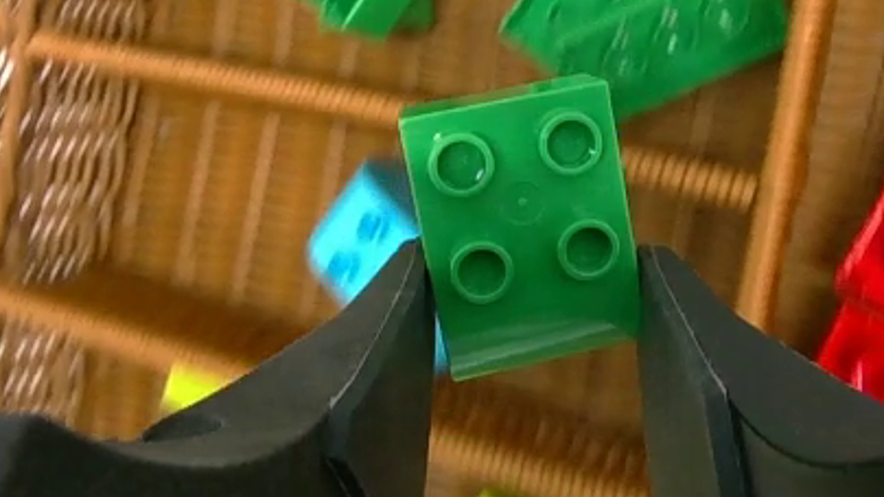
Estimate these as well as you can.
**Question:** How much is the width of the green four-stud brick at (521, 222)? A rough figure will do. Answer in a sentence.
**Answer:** I'd put it at 3 centimeters.

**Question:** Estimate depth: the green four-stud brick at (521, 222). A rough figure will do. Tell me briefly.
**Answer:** 14 centimeters.

